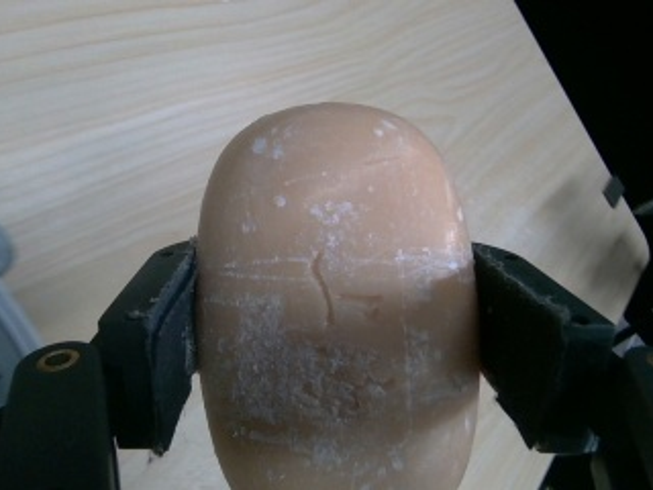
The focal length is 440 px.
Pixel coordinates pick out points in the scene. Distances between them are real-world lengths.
A straight line from the point at x=551, y=407 to the point at x=317, y=194 would be 5.2 centimetres long.
Measured from the camera, the closer of the point at x=598, y=192 and the point at x=317, y=194 is the point at x=317, y=194.
The point at x=551, y=407 lies at roughly 7.3 centimetres from the camera.
In camera coordinates, the point at x=280, y=68 has a depth of 26.8 centimetres.
In this image, the depth of the point at x=29, y=88 is roughly 18.1 centimetres.
